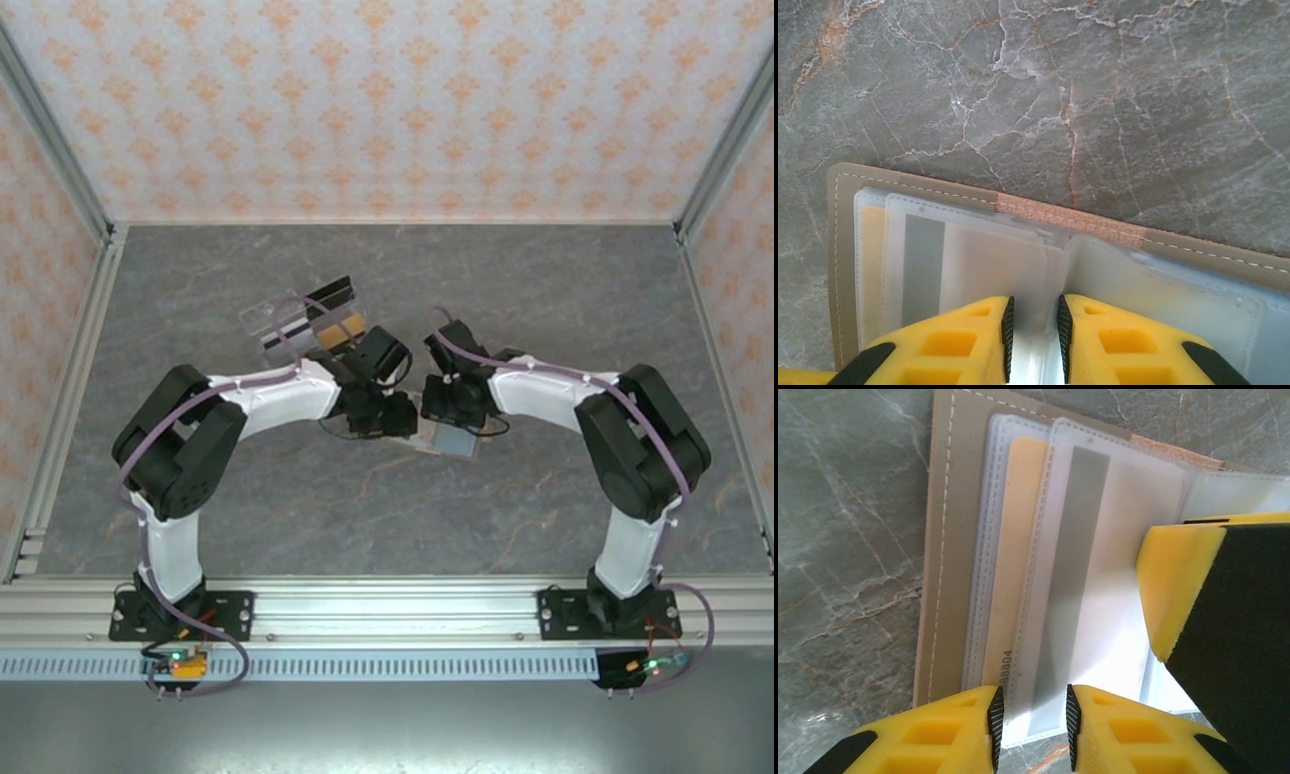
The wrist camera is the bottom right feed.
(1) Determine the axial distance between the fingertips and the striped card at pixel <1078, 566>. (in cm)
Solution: 2.0
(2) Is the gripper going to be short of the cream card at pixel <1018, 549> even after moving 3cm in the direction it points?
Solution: No.
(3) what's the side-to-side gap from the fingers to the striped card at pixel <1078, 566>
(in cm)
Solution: right: 1.3
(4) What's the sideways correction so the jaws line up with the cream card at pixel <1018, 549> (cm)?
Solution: left: 0.5
